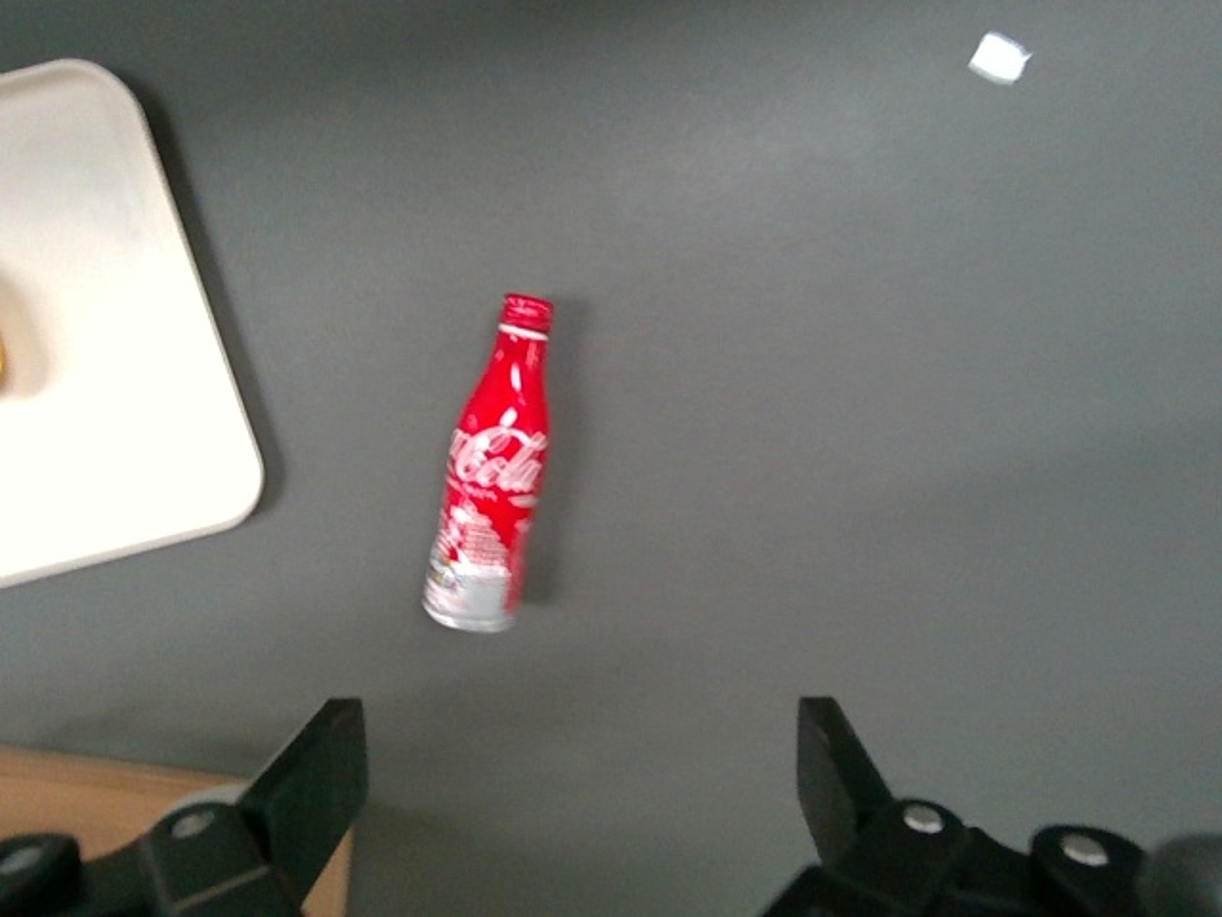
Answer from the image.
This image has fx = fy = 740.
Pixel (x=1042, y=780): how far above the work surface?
0.0cm
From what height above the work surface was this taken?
43.4cm
